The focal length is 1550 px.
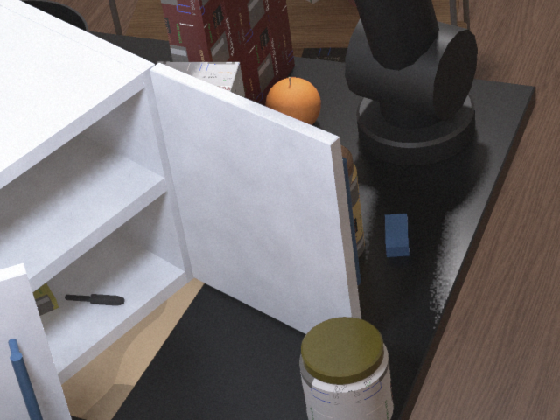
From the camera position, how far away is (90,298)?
167.6 centimetres

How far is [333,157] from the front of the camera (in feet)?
4.670

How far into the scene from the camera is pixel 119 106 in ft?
5.245

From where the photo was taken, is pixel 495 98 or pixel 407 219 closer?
pixel 407 219

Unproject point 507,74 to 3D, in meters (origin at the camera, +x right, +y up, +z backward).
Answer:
(0.443, 0.263, -3.017)

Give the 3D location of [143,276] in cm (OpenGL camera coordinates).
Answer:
(-15.0, -7.3, -170.8)

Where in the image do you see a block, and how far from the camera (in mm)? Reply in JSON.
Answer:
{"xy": [396, 235], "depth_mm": 1714}

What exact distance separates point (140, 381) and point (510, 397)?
935 millimetres

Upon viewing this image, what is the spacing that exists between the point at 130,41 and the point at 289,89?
32.1 cm

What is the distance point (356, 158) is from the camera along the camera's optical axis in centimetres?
184.6

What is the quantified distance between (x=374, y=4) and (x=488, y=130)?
26.7 centimetres

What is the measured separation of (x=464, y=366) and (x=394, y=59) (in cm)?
84.3

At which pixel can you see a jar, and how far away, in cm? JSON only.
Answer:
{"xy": [346, 372], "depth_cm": 145.7}

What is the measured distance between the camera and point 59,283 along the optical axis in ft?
5.626

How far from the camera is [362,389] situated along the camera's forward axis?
4.814ft

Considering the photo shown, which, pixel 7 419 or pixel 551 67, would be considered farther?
pixel 551 67

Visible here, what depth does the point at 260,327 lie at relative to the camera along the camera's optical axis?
1.652m

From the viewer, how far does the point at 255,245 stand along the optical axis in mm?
1595

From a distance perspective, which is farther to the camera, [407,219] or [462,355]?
[462,355]
